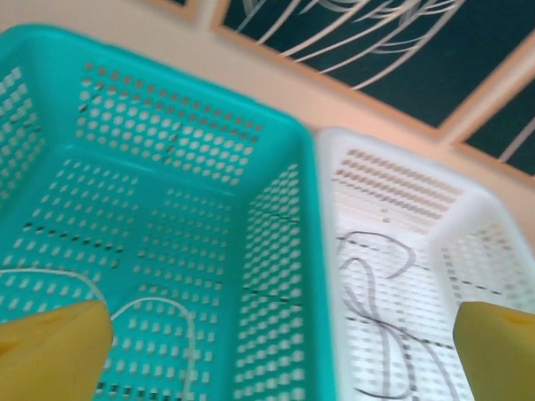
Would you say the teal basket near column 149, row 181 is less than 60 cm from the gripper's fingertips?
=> Yes
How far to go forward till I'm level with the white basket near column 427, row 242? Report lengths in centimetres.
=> Approx. 32.1 cm
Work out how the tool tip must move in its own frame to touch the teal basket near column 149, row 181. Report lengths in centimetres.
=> Left: 13.3 cm, down: 7.7 cm, forward: 25.0 cm
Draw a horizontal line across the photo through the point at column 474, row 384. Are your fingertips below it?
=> No
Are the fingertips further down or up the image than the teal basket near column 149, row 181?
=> Down
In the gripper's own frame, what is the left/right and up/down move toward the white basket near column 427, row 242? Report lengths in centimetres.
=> Right: 19.8 cm, down: 19.8 cm
